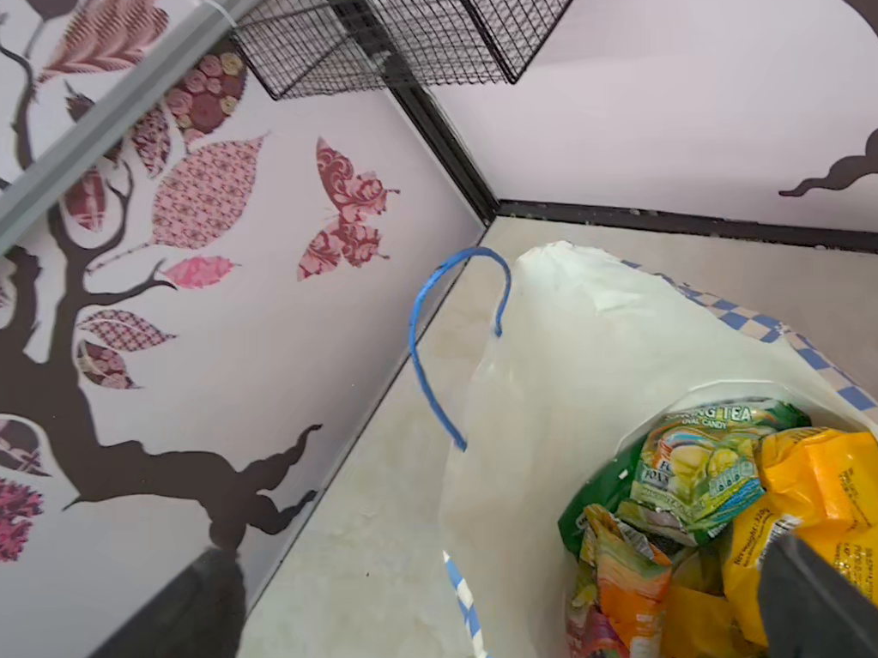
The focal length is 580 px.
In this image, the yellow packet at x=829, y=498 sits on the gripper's right.
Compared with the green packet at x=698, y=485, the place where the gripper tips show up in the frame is lower.
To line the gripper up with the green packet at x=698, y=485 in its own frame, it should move 15 cm to the right and 26 cm down.
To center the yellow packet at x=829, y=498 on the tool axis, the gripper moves 20 cm to the right and 21 cm down.
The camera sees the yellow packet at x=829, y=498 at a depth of 36 cm.
